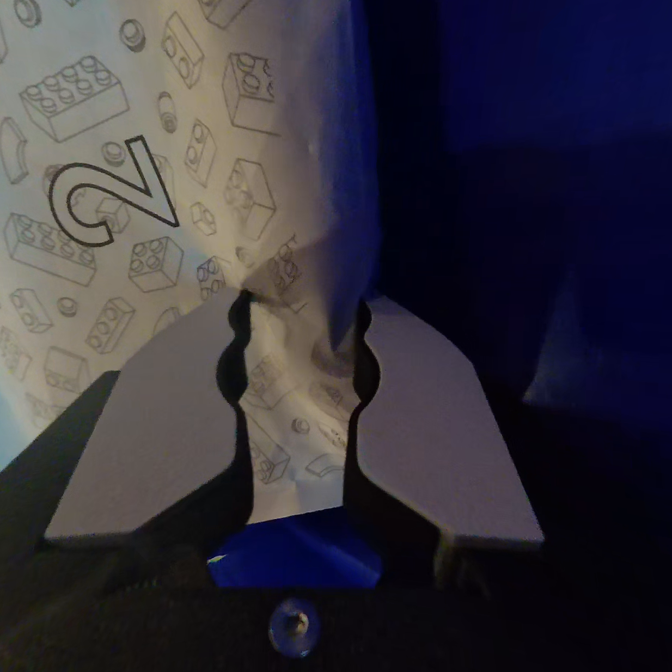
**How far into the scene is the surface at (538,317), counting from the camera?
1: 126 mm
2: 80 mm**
1

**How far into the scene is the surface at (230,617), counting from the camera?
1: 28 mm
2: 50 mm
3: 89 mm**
2

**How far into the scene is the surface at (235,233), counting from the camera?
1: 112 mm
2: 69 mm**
1

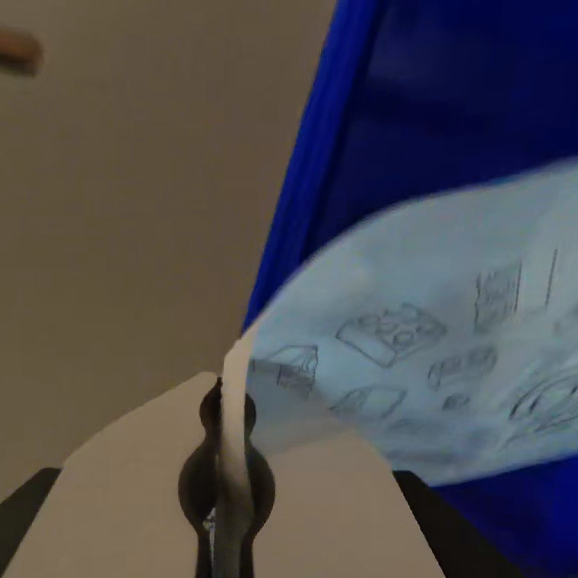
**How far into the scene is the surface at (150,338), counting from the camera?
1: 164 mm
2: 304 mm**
2

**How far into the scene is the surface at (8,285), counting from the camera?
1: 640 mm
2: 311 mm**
2

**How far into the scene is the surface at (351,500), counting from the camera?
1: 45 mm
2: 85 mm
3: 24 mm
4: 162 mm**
2

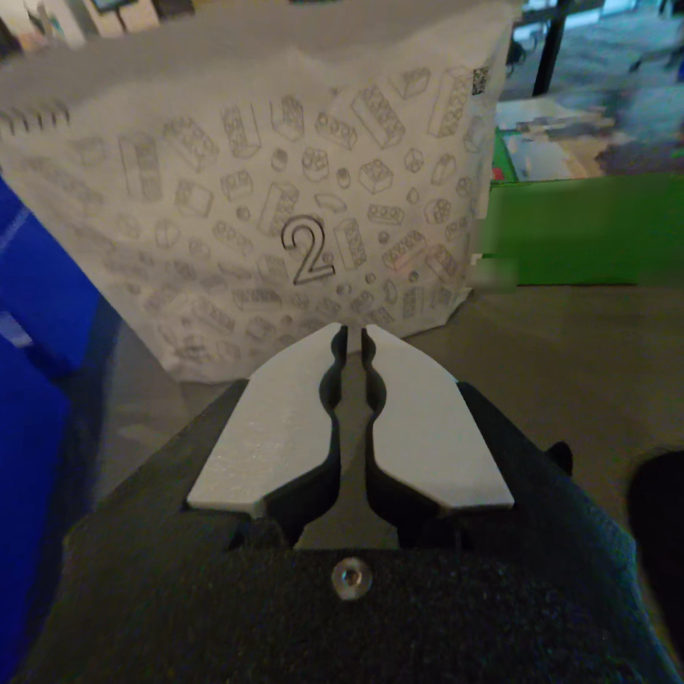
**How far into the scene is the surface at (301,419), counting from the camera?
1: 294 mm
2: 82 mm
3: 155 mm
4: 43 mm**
2

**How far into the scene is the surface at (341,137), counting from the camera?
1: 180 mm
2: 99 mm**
1

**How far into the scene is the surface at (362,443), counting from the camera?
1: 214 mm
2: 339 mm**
1

